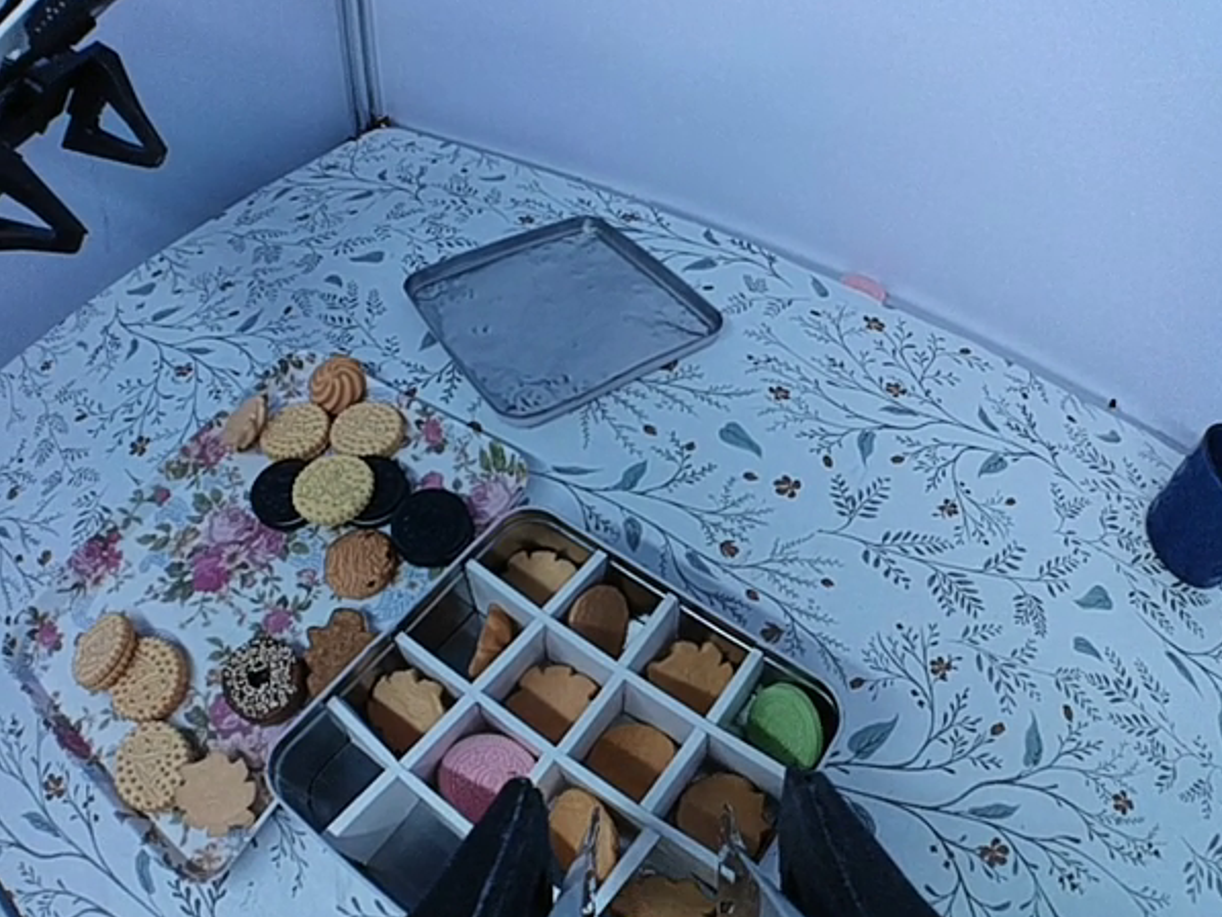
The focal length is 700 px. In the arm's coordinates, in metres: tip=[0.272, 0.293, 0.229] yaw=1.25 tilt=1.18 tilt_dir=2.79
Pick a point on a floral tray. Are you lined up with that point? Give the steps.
Floral tray: pixel (183, 559)
Going straight down, the gripper lands at: (631, 903)
Error right in the image ≈ -0.264 m
Error up in the image ≈ 0.159 m
Image right, in the arm's axes = (cos(yaw), sin(yaw)) = (cos(1.25), sin(1.25)) = (0.315, 0.949)
Image up, in the arm's axes = (-sin(yaw), cos(yaw)) = (-0.949, 0.315)
Move = error right × image right + error up × image up = -0.264 × (0.315, 0.949) + 0.159 × (-0.949, 0.315) = (-0.234, -0.200) m
Target = tip + move = (0.272, 0.293) + (-0.234, -0.200) = (0.038, 0.093) m
Distance to move = √((-0.234)² + (-0.200)²) = 0.308 m
Lined up (within 0.02 m)? 0.308 ≥ 0.02, so no
